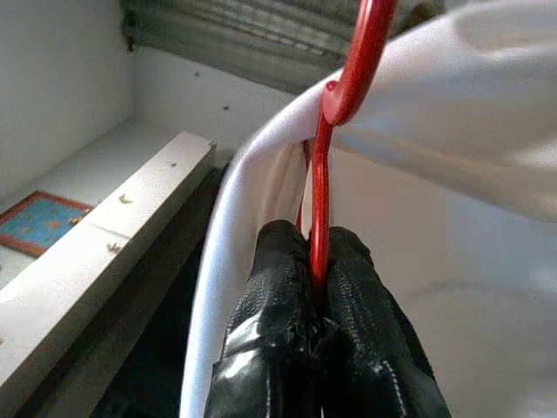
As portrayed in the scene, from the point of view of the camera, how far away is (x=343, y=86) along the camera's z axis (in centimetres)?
6.4

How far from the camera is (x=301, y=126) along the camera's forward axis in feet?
0.312

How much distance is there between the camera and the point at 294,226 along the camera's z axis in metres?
0.092

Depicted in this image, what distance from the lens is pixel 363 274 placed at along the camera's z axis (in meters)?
0.068

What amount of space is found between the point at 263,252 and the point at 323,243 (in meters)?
0.014

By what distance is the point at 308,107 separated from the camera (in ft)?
0.302

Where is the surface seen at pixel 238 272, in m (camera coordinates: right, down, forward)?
(-0.012, 0.020, 0.105)

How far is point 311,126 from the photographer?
9.4 cm

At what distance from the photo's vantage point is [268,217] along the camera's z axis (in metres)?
0.103

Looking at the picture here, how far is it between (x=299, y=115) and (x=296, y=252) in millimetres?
40

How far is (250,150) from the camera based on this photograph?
4.04 inches

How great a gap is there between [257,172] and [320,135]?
2.5cm

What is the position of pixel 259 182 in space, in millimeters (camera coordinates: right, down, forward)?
(-6, -7, 102)

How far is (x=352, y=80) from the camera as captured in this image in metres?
0.061

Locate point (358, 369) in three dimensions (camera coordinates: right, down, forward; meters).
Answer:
(0.013, 0.027, 0.057)

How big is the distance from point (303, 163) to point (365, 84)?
0.043m
